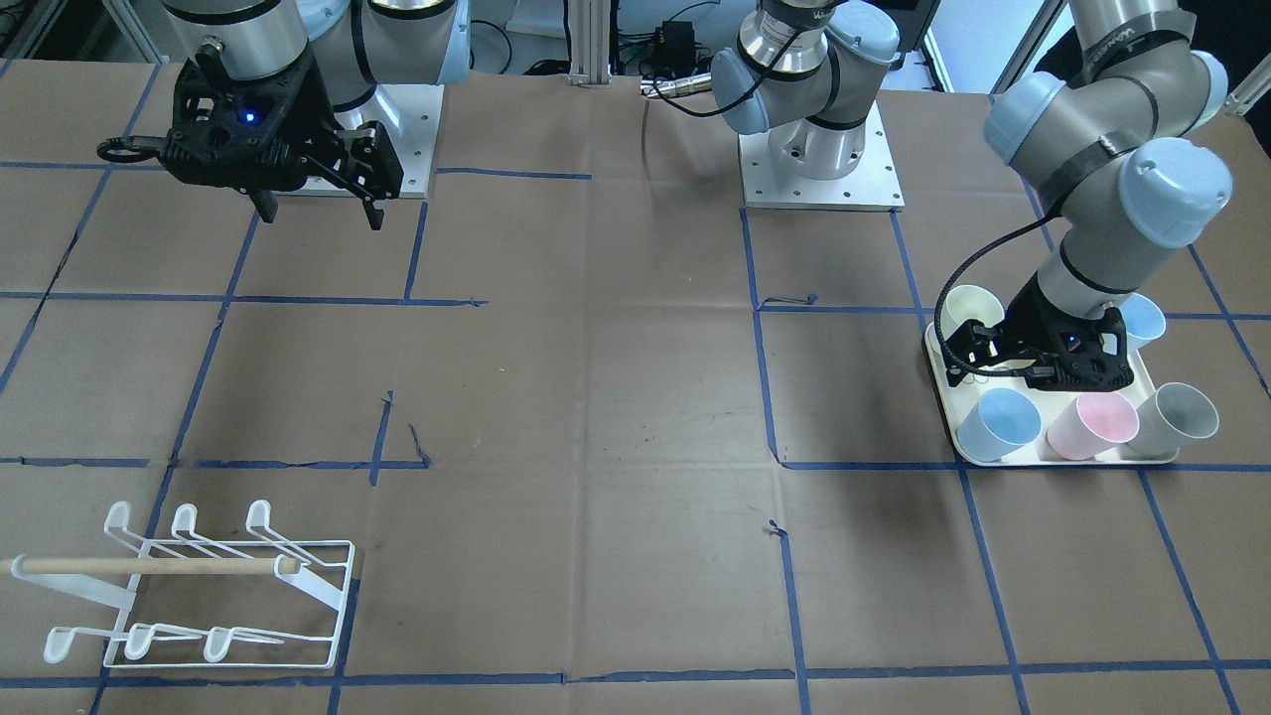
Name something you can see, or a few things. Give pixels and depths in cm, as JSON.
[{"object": "aluminium frame post", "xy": [589, 20], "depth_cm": 109.0}, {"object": "grey plastic cup", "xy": [1179, 414], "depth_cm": 87.9}, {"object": "white wire cup rack", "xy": [246, 622], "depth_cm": 74.5}]
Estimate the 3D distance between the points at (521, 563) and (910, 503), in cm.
47.4
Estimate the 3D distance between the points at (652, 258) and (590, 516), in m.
0.40
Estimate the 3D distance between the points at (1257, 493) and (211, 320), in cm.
137.8
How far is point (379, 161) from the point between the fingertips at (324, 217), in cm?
11.0
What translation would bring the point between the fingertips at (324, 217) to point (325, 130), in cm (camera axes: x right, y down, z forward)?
4.6, -4.4, -9.9
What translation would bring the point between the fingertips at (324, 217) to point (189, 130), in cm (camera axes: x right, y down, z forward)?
-0.4, -1.8, -17.7
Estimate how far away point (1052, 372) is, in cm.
61.4
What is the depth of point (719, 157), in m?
1.12
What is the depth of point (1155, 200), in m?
0.52
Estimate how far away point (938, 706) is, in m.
0.74
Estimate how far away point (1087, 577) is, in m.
0.82
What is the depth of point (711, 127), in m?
1.14
